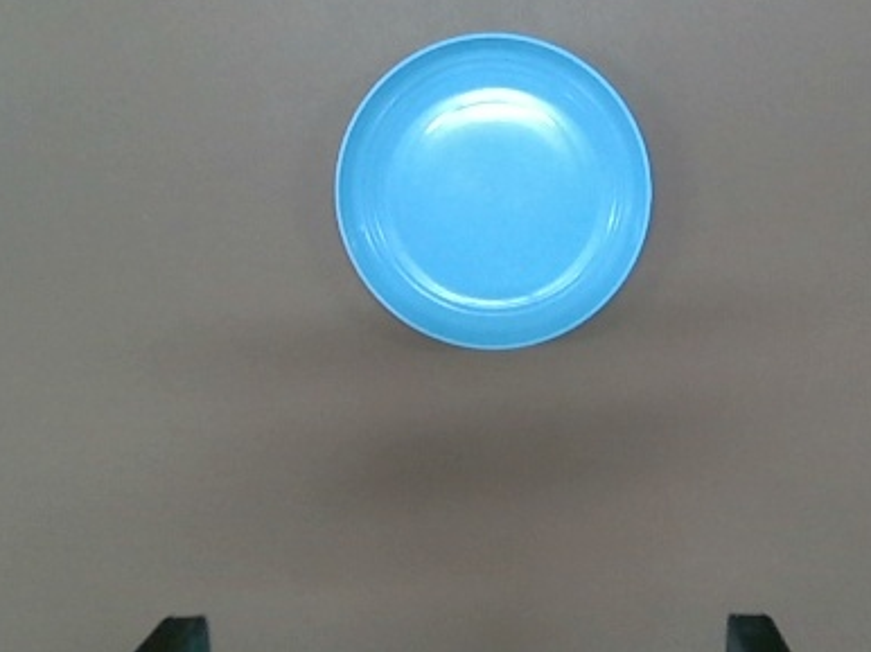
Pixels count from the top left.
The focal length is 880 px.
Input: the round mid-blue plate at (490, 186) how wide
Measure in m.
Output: 0.196 meters.
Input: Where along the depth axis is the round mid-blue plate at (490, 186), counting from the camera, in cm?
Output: 56.4 centimeters.
